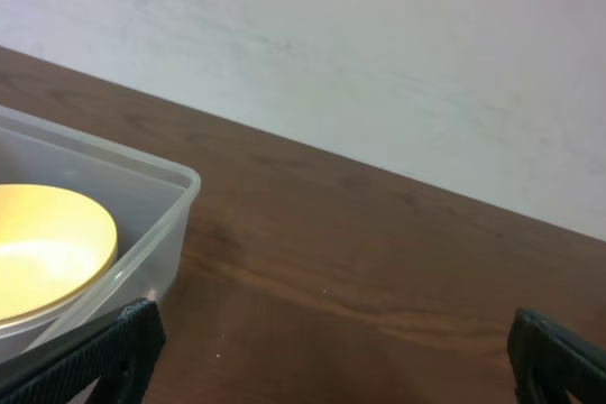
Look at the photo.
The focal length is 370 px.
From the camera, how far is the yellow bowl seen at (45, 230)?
The yellow bowl seen at (45, 230) sits about 9.4 inches away.
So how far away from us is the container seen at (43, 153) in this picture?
Maybe 10.5 inches.
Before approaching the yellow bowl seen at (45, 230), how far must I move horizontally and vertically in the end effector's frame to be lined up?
The sideways and vertical offset from the gripper's axis to the yellow bowl seen at (45, 230) is 7.4 inches left and 1.8 inches down.
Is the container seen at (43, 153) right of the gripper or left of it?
Left, judging by the image.
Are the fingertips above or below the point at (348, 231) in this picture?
The fingertips appear below the point at (348, 231) in the picture.
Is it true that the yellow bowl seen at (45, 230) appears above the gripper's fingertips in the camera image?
Yes.
